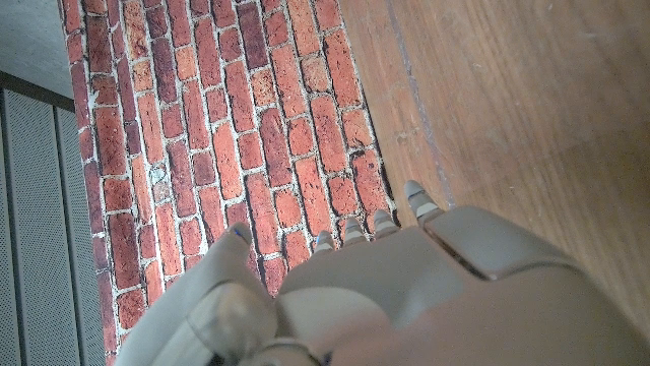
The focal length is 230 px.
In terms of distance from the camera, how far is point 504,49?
133mm

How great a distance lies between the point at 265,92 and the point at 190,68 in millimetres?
232

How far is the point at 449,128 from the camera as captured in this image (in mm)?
214

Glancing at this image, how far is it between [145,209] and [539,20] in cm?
78.9

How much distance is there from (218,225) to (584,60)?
619mm

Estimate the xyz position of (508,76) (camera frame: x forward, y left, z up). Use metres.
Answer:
(0.136, -0.113, 0.062)

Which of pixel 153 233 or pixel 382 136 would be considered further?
pixel 153 233

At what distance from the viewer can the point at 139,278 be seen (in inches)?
23.93

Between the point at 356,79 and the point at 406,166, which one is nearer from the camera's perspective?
the point at 406,166

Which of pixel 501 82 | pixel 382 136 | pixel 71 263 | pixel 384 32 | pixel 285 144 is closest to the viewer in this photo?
pixel 501 82

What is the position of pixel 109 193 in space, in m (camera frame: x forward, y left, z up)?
(0.618, 0.576, -0.010)

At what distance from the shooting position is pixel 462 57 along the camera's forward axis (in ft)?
0.559

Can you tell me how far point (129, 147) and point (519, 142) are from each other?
0.844m

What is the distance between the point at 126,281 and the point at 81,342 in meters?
0.860

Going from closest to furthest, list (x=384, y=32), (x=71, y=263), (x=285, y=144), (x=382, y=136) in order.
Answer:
(x=384, y=32) < (x=382, y=136) < (x=285, y=144) < (x=71, y=263)

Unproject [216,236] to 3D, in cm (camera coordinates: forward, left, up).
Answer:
(57.3, 26.2, -10.9)

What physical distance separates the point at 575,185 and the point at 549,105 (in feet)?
0.128

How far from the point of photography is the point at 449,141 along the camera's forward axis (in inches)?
8.68

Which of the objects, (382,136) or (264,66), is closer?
(382,136)

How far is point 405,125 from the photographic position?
327 mm

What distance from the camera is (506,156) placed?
0.153m

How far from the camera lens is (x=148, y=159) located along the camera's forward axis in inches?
24.47

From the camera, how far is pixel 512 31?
0.126 m
